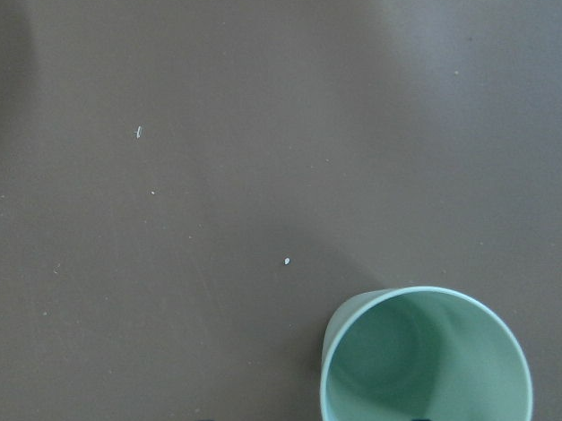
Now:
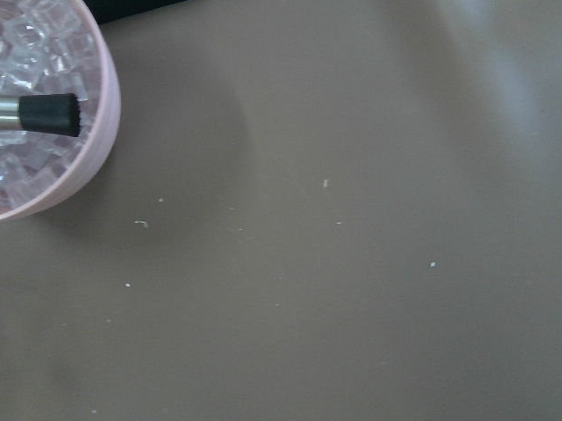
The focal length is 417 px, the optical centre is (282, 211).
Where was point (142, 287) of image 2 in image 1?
out of view
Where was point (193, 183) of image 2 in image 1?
out of view
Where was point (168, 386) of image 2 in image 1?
out of view
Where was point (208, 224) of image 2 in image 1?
out of view
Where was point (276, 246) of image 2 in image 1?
out of view
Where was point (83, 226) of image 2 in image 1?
out of view
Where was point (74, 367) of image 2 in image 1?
out of view
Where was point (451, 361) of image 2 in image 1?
out of view
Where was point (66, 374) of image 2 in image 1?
out of view
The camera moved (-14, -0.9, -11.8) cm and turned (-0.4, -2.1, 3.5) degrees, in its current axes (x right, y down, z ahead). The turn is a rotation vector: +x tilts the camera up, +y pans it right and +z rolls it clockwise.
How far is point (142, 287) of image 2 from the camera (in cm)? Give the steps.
In image 1: out of view, so can't triangulate
Depth ≈ 33.2 cm
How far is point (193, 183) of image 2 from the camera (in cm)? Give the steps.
In image 1: out of view, so can't triangulate
Depth ≈ 34.3 cm
